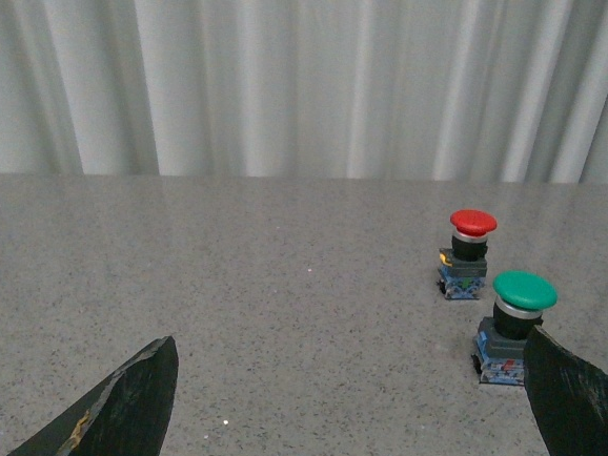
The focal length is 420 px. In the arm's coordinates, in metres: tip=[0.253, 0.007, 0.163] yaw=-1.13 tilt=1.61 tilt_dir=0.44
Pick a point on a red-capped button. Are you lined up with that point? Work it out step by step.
Red-capped button: pixel (474, 223)
Going straight down, the gripper lands: below the image
Offset right in the image ~ 0.135 m
Offset up in the image ~ 0.242 m
Image right, in the arm's axes = (cos(yaw), sin(yaw)) = (cos(-1.13), sin(-1.13)) = (0.427, -0.904)
Image up, in the arm's axes = (-sin(yaw), cos(yaw)) = (0.904, 0.427)
Move = offset right * image right + offset up * image up = 0.135 * (0.427, -0.904) + 0.242 * (0.904, 0.427) = (0.276, -0.019) m
New position = tip + move = (0.253, 0.007) + (0.276, -0.019) = (0.529, -0.012) m
Length of the move = sqrt(0.276**2 + (-0.019)**2) = 0.277 m
Lined up (within 0.02 m)? 0.277 >= 0.02, so no
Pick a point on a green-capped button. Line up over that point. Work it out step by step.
Green-capped button: pixel (523, 289)
Going straight down, the gripper lands: below the image
Offset right in the image ~ 0.131 m
Offset up in the image ~ 0.145 m
Image right, in the arm's axes = (cos(yaw), sin(yaw)) = (cos(-1.13), sin(-1.13)) = (0.427, -0.904)
Image up, in the arm's axes = (-sin(yaw), cos(yaw)) = (0.904, 0.427)
Move = offset right * image right + offset up * image up = 0.131 * (0.427, -0.904) + 0.145 * (0.904, 0.427) = (0.187, -0.057) m
New position = tip + move = (0.253, 0.007) + (0.187, -0.057) = (0.440, -0.050) m
Length of the move = sqrt(0.187**2 + (-0.057)**2) = 0.195 m
Lined up before the move (within 0.02 m)? 0.195 >= 0.02, so no
